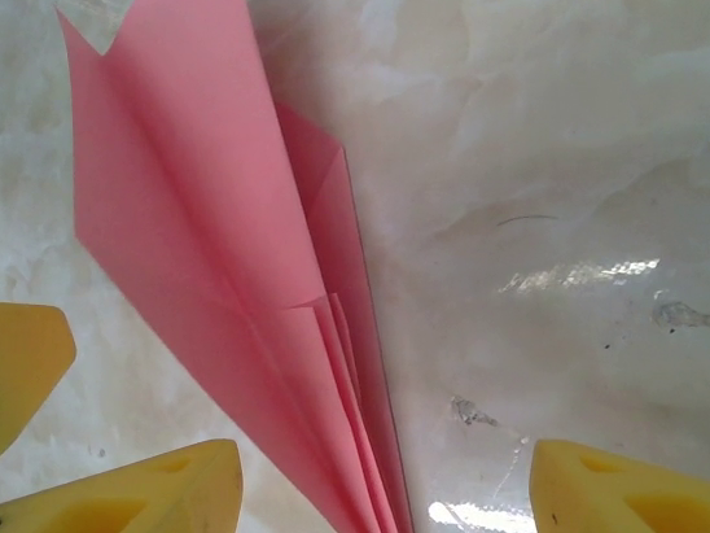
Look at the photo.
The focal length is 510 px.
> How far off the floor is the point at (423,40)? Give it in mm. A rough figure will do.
0 mm
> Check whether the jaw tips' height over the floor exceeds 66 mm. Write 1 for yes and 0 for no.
0
